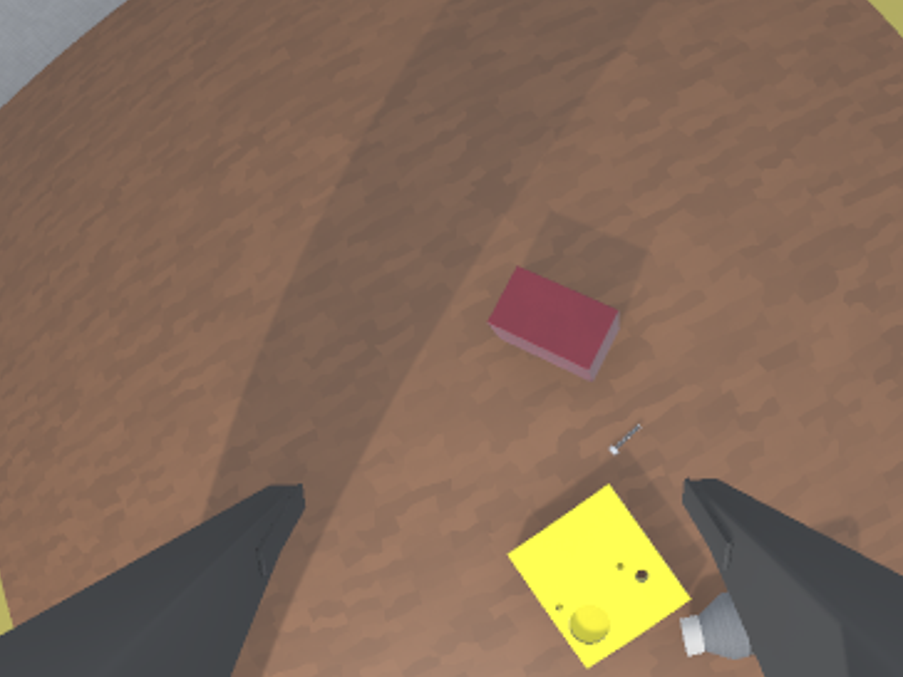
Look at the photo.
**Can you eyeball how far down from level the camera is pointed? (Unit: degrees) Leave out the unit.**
69

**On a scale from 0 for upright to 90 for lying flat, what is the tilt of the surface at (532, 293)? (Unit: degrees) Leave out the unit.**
90

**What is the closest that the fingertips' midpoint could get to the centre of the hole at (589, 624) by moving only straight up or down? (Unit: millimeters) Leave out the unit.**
98

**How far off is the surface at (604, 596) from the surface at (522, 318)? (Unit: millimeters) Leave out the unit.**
222

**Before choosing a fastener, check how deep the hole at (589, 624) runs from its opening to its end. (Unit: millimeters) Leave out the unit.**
10

